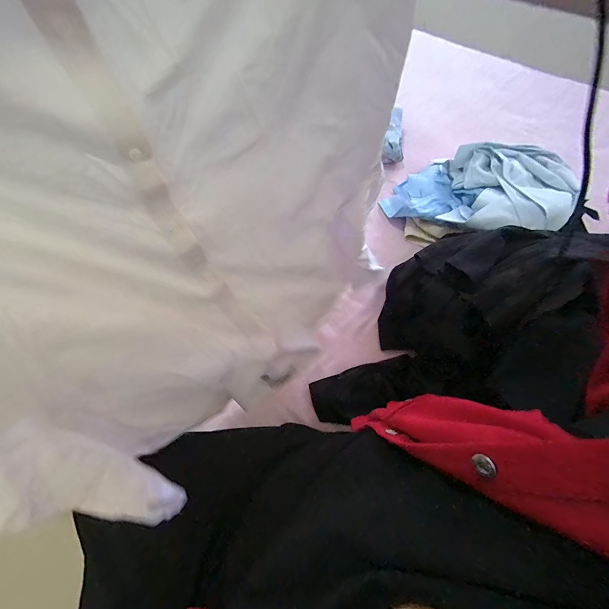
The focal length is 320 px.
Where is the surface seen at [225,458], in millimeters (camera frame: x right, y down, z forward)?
(-131, 255, 533)

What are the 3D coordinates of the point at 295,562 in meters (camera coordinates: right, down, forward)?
(-0.013, 0.372, 0.466)

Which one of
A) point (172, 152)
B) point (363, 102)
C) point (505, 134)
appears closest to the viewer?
point (172, 152)

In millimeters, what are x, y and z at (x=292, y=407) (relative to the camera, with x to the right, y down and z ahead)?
(-23, 197, 619)

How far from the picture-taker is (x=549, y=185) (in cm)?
72.1

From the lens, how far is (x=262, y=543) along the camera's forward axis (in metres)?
0.48

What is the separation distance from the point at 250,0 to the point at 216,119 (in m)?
0.09

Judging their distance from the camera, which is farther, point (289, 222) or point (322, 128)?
point (289, 222)

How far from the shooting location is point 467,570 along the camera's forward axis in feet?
1.34

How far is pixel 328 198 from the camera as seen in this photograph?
439mm

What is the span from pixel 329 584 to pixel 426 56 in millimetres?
1594

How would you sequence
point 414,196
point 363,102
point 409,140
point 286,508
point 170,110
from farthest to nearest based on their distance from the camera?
point 409,140, point 414,196, point 286,508, point 363,102, point 170,110

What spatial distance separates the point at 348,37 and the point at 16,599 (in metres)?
1.54

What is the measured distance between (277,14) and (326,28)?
5.0 cm

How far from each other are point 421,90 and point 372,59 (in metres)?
1.18

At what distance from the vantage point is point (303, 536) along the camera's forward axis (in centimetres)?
48.1

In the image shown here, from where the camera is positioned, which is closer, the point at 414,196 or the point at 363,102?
the point at 363,102

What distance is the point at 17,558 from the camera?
97.5cm

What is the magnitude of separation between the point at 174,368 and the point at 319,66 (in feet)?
1.21

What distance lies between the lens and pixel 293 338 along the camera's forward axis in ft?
1.74

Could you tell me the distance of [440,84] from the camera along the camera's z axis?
118.3 centimetres

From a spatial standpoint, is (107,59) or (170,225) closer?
(107,59)

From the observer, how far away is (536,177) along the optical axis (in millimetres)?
734
